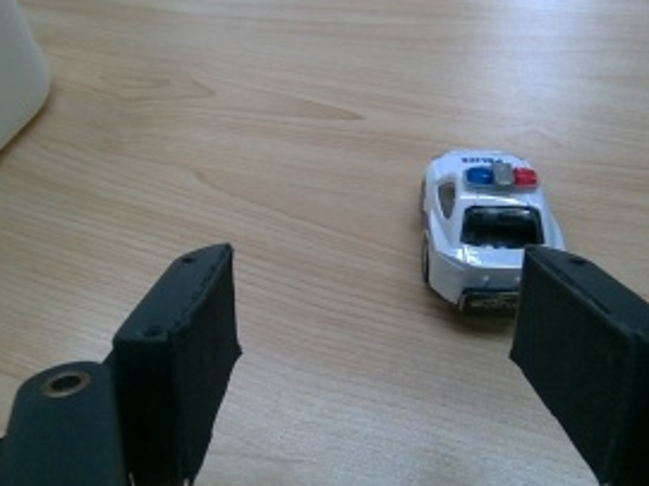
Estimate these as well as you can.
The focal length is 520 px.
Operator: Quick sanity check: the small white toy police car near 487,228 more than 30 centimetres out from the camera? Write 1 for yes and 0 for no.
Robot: 0
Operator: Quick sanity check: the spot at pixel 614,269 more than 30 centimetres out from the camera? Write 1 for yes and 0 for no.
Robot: 0
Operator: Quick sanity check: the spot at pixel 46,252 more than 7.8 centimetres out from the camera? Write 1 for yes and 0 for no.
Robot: 1
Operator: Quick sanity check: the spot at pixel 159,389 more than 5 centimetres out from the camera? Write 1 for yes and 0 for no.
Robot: 1
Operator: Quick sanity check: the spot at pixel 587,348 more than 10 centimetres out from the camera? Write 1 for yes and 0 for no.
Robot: 0
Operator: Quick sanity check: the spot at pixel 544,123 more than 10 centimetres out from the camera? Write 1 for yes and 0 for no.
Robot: 1
